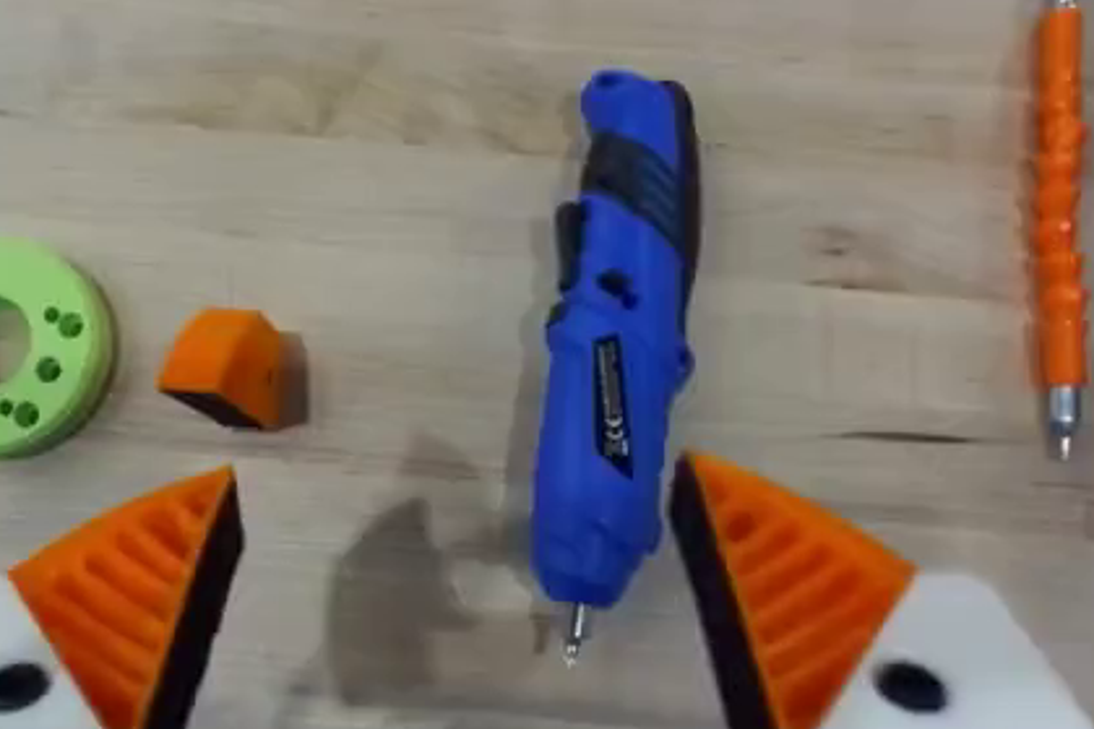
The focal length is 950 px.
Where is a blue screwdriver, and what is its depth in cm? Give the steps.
Pixel: (629, 227)
Opposite edges: (599, 607), (638, 77)
Size in the image = √((638 - 599)² + (607 - 77)²) = 531 px
True size ≈ 20.2 cm
Depth = focal length · true size / size in the image = 950 · 20.2 / 531 = 36.1 cm
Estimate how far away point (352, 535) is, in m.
0.38
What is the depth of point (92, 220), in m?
0.40
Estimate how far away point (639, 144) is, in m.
0.36
